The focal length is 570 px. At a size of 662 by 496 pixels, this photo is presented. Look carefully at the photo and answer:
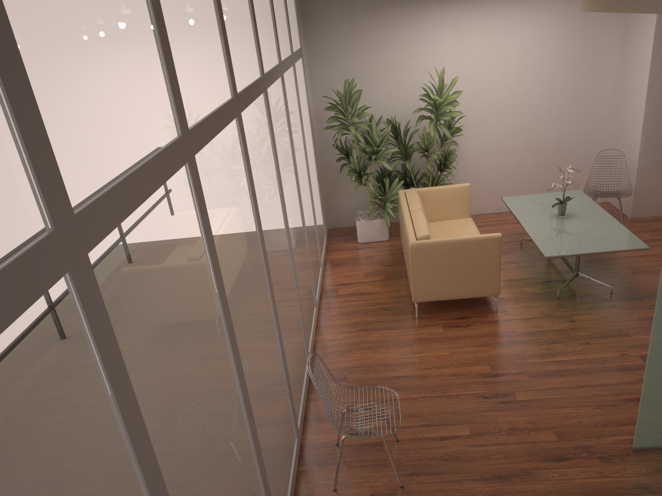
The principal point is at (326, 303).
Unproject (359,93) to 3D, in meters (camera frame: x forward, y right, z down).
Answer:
(6.92, 0.39, -2.54)

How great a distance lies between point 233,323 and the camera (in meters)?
2.67

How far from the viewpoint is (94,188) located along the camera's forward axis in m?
1.45

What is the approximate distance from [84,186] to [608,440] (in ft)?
12.4

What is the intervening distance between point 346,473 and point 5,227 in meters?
3.23

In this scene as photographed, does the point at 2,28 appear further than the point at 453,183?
No

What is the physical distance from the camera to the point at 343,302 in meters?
6.22

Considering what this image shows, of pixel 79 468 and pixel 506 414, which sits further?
pixel 506 414

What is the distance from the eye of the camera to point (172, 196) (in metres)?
2.01

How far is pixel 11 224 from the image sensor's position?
3.64ft

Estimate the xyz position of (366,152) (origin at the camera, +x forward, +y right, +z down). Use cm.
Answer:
(765, 53, -202)

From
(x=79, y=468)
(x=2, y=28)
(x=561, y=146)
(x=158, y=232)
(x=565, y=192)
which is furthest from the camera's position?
(x=561, y=146)

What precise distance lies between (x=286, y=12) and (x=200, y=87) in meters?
3.66

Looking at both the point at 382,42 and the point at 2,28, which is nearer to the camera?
the point at 2,28

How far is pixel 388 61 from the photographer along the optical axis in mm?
7290

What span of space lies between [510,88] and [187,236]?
6.49 meters

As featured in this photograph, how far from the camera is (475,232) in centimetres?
645

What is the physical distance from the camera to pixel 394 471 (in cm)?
390

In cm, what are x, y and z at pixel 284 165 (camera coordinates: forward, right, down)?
(463, -35, -112)

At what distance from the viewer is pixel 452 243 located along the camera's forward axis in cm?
537

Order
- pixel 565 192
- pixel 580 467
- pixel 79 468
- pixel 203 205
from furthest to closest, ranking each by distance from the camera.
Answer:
pixel 565 192 → pixel 580 467 → pixel 203 205 → pixel 79 468

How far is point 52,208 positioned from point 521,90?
24.0 feet

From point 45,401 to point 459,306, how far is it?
199 inches
